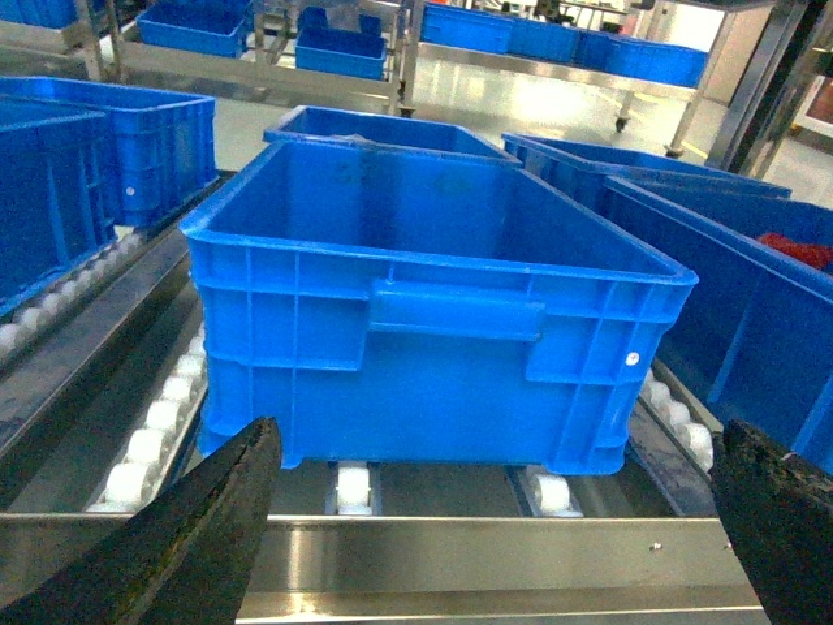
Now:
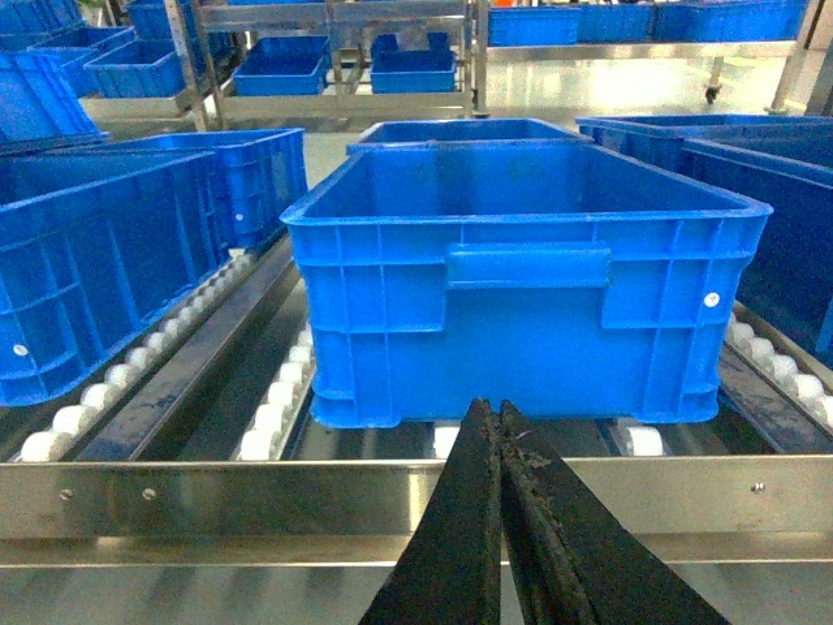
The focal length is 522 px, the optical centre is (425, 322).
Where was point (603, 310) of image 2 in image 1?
[528, 362]
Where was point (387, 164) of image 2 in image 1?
[307, 159]
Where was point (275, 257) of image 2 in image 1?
[171, 241]
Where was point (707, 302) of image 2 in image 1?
[628, 361]
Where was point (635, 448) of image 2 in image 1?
[543, 498]
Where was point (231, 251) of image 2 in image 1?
[116, 229]
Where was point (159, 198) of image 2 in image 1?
[26, 163]
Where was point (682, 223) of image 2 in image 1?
[616, 284]
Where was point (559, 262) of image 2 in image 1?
[491, 312]
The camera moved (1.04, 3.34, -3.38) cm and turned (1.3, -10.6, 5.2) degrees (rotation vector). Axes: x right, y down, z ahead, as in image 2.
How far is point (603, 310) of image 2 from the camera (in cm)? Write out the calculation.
In image 1: (528, 362)
Lens distortion: small
Without the rotation = (528, 362) rotated by (-1.3, 10.6, -5.2) degrees = (638, 362)
Shift in y = 362 - 310 = 52 px
Pixels from centre = 362 - 322 = 40 px
Depth = (focal length * move down - pixels from centre * move ahead) / shift = (522 * 3.34 - 40 * (-3.38)) / 52 = (1743.48 - (-135.2)) / 52 = 1878.68 / 52 = 36.1 cm
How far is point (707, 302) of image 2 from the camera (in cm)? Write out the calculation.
In image 1: (628, 361)
Lens distortion: small
Without the rotation = (628, 361) rotated by (-1.3, 10.6, -5.2) degrees = (753, 352)
Shift in y = 352 - 302 = 50 px
Pixels from centre = 352 - 322 = 30 px
Depth = (focal length * move down - pixels from centre * move ahead) / shift = (522 * 3.34 - 30 * (-3.38)) / 50 = (1743.48 - (-101.4)) / 50 = 1844.88 / 50 = 36.9 cm
